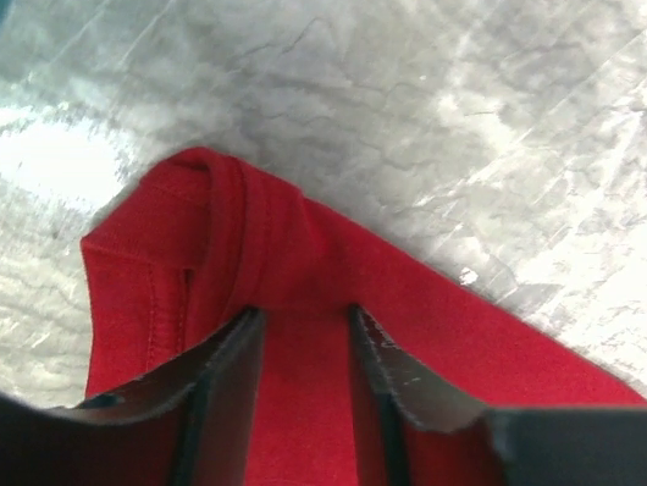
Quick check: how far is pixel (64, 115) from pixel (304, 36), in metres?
0.062

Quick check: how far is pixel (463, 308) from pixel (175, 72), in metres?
0.117

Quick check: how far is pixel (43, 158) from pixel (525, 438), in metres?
0.125

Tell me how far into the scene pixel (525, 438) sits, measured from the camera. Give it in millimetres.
32

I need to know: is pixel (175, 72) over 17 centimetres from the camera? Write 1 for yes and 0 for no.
0

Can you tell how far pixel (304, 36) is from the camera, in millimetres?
120

